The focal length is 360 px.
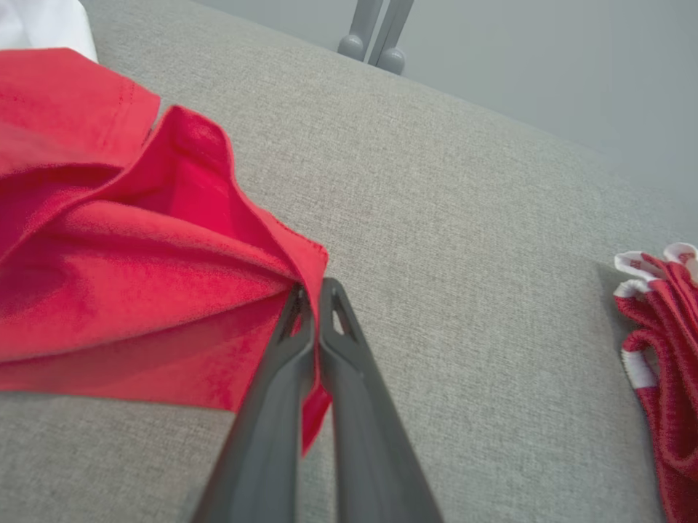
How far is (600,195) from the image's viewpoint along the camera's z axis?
0.981 ft

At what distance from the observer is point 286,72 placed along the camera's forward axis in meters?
0.258

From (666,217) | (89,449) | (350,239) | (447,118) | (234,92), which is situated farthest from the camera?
(666,217)

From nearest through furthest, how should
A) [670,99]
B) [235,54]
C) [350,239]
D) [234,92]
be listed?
[350,239] < [234,92] < [235,54] < [670,99]

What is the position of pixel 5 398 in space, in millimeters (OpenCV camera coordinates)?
(-123, 50, 112)

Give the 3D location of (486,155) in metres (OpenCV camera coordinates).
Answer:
(0.100, -0.078, 0.277)

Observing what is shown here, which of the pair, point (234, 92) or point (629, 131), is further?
point (629, 131)

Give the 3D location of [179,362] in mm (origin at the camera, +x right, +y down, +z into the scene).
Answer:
(-64, 39, 130)

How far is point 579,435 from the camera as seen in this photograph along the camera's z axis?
0.181m

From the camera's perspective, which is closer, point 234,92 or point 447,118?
point 234,92

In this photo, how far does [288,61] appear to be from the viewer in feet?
0.884

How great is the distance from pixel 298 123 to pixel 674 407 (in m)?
0.248

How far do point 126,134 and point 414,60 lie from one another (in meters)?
0.548

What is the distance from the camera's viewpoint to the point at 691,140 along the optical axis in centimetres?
59.9

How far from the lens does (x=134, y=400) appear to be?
126 millimetres

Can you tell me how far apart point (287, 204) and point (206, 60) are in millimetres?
134

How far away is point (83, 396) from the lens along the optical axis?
0.121 m

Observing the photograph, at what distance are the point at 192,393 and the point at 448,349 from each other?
0.117m

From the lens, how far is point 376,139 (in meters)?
0.243

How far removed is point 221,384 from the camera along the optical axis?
0.132 meters

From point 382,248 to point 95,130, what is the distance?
147mm

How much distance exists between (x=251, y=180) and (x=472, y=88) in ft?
1.771

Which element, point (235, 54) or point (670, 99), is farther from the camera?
point (670, 99)
